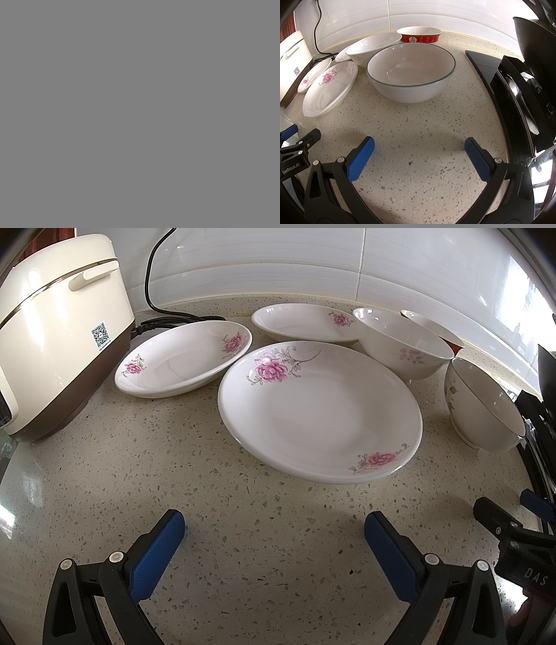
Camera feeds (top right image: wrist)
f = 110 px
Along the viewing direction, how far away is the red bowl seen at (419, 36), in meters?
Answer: 0.202 meters
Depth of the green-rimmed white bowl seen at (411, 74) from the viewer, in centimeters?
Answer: 18.3 centimeters
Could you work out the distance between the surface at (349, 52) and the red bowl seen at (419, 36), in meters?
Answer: 0.168 meters
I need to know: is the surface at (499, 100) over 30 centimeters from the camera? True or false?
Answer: false
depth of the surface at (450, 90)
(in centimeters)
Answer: 17.6 centimeters
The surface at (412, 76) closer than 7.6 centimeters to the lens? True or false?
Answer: false
